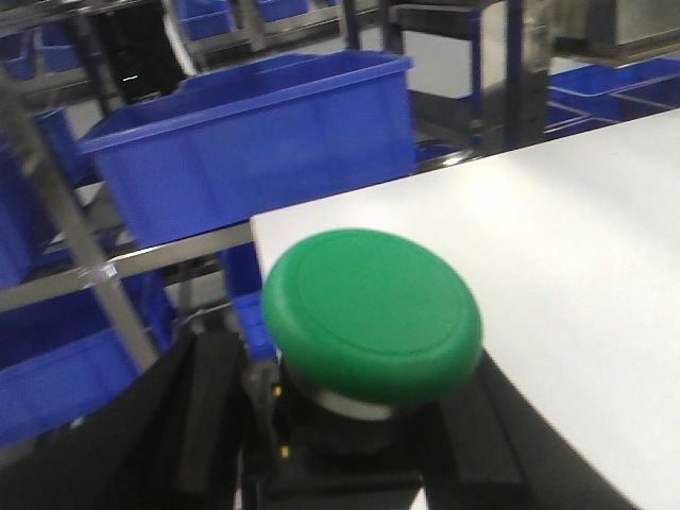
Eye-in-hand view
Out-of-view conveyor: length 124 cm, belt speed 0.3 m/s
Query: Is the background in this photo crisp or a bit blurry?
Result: A bit blurry
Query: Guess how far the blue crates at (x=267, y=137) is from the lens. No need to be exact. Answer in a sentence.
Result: Measured from the camera, the blue crates at (x=267, y=137) is 0.72m away.
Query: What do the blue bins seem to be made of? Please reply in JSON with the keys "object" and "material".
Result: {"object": "blue bins", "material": "plastic"}
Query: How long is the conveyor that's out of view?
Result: 124 cm
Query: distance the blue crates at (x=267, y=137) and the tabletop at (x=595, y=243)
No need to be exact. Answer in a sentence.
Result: The distance separating the blue crates at (x=267, y=137) and the tabletop at (x=595, y=243) is roughly 0.42m.
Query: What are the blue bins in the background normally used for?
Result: They are normally used for holding and storing items.
